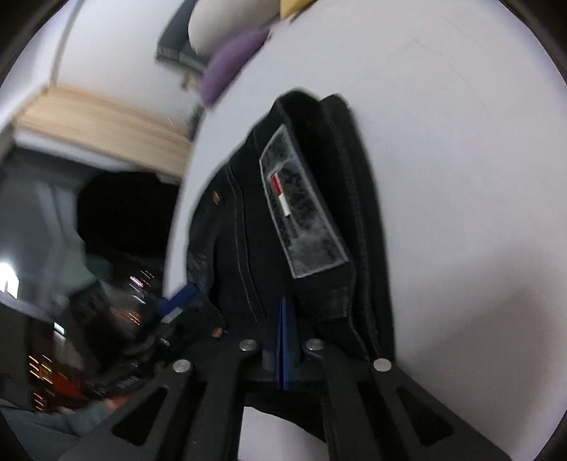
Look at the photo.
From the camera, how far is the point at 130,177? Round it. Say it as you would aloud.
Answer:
one hundred seven centimetres
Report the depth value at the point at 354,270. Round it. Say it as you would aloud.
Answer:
twelve centimetres
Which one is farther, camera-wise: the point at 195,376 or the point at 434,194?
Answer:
the point at 434,194
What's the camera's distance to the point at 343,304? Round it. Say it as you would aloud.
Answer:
twelve centimetres
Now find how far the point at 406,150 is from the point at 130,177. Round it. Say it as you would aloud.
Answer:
one hundred forty-five centimetres
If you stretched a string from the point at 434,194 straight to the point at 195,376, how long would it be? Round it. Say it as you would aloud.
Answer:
fifteen centimetres
